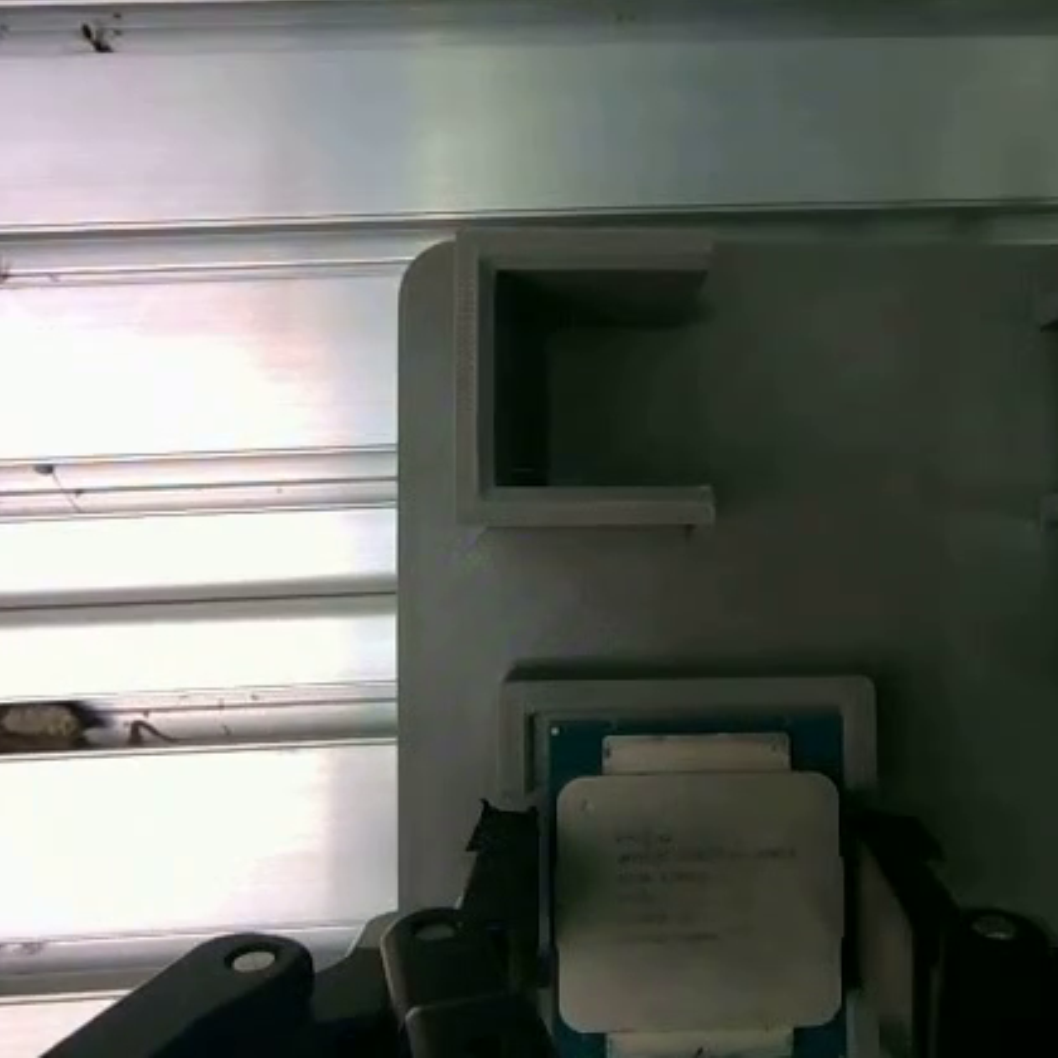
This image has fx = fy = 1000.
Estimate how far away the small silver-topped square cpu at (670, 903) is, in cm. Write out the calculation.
Real size ≈ 4.3 cm
Edges: (555, 903), (842, 903)
Apparent size = 842 − 555 = 287 px
Distance = focal length × real size / apparent size = 1000 × 4.3 / 287 = 15.0 cm
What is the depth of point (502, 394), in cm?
13.4
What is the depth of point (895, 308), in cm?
16.8
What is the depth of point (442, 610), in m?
0.163
